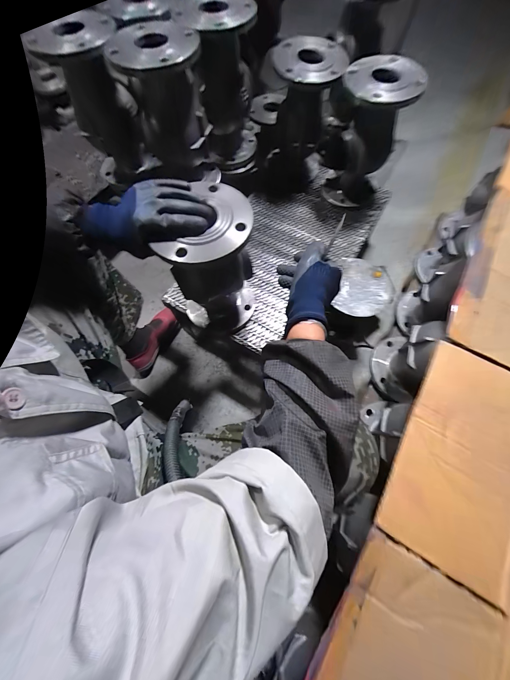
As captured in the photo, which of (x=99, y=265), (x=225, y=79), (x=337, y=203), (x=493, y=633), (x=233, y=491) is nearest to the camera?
(x=233, y=491)

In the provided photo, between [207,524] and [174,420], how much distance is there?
0.907 ft

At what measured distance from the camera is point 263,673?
1.425 ft

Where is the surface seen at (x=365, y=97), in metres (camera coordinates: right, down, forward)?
(0.233, -0.512, 0.522)

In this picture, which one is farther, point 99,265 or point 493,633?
point 99,265

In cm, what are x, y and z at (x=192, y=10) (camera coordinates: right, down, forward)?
(-11.9, -62.8, 47.1)

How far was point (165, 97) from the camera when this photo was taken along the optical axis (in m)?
0.48

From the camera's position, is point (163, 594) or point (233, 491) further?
point (233, 491)

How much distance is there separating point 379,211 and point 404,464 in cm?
73.4

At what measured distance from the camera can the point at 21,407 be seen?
0.20 metres

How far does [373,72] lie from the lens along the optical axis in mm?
516

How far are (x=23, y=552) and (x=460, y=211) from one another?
106.5 centimetres

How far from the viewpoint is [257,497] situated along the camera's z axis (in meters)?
0.18

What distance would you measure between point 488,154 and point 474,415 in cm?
132.6

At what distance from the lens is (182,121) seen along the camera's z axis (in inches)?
20.41

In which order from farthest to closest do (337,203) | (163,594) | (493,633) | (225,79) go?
(337,203), (225,79), (493,633), (163,594)

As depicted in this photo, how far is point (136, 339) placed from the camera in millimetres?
726

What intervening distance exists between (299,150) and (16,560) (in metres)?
0.90

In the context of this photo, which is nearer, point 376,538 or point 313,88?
point 376,538

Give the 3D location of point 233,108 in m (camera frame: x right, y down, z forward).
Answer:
(-0.057, -0.615, 0.657)

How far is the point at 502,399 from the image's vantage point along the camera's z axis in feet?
1.12

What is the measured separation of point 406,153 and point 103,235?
1.29 metres

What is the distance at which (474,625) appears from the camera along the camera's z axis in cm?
25.2
